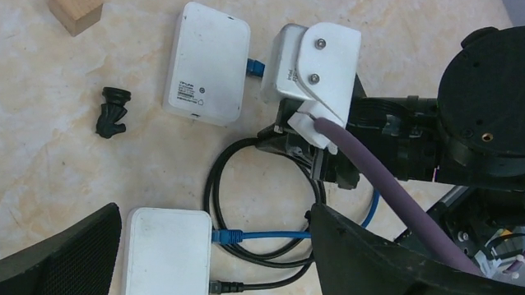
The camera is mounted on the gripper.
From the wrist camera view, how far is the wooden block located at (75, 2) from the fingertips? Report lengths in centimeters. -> approx. 22.3 cm
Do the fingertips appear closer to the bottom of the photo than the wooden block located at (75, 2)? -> yes
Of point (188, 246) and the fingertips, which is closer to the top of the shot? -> the fingertips
